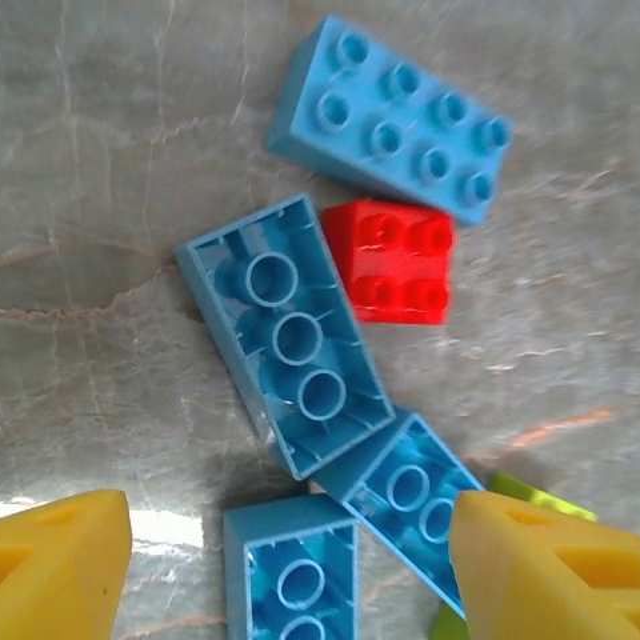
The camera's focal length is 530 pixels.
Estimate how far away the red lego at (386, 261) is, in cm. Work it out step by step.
Physical size ≈ 3.2 cm
Edge pixels: (383, 321), (389, 202)
Size in pixels = √((389 − 383)² + (321 − 202)²) = 119 px
Depth = focal length × physical size ÷ size in pixels = 530 × 3.2 ÷ 119 = 14.3 cm
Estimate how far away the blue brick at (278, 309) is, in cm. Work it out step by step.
Physical size ≈ 6.3 cm
Edge pixels: (239, 221), (341, 452)
Size in pixels = √((341 − 239)² + (452 − 221)²) = 253 px
Depth = focal length × physical size ÷ size in pixels = 530 × 6.3 ÷ 253 = 13.2 cm
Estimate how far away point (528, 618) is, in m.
0.07
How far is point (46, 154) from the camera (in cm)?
12.4
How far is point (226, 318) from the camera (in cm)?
12.1
